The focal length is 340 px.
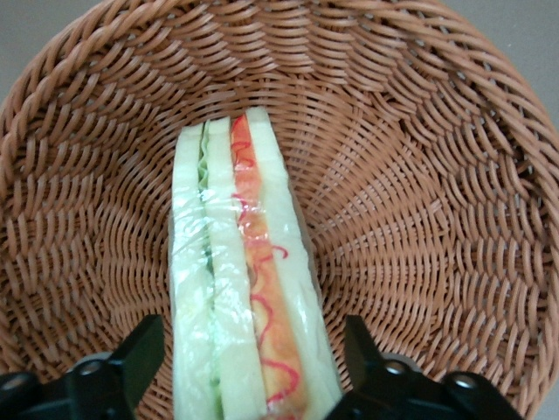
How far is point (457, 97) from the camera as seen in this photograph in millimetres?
156

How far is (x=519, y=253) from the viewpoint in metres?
0.170

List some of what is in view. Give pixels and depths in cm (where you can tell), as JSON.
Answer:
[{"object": "basket wall", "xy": [419, 174], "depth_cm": 19.2}, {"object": "clear-wrapped sandwich", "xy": [244, 280]}]

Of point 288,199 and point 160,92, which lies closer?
point 288,199

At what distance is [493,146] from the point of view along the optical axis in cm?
16.0

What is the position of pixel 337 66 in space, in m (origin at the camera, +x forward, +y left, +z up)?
(0.174, -0.029, 0.076)

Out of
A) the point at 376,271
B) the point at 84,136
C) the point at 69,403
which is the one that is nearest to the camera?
the point at 69,403

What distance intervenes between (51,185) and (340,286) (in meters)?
0.168

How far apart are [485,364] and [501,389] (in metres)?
0.013

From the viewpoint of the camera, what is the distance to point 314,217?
196 millimetres

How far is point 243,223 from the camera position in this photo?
5.44 inches

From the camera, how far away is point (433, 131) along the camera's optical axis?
18.0 centimetres

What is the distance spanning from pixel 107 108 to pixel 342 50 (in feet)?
0.397

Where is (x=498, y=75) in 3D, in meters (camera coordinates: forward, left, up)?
(0.142, -0.091, 0.059)

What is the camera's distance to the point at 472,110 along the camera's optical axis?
15.5 cm

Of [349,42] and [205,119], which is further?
[205,119]

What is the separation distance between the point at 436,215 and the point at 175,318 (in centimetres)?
15.3

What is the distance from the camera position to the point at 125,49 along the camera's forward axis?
0.503 feet
